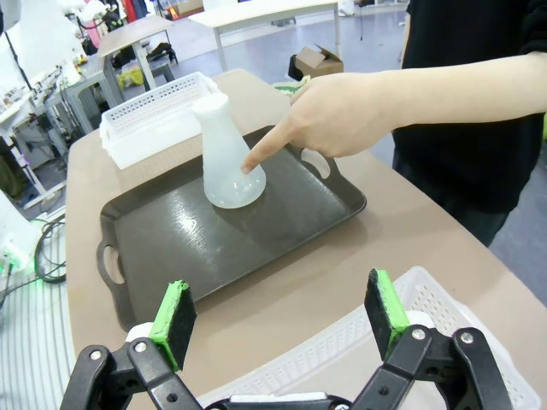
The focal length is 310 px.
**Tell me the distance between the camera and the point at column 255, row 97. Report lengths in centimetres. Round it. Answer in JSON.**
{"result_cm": 76}

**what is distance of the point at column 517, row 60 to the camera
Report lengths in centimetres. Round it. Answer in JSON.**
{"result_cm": 25}

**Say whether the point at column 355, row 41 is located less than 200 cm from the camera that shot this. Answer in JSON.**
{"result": false}

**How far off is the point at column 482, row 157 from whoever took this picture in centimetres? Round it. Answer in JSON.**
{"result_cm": 44}

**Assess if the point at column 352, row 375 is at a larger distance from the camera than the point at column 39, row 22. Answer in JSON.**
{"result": false}

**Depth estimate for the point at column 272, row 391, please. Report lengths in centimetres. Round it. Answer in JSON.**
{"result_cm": 30}

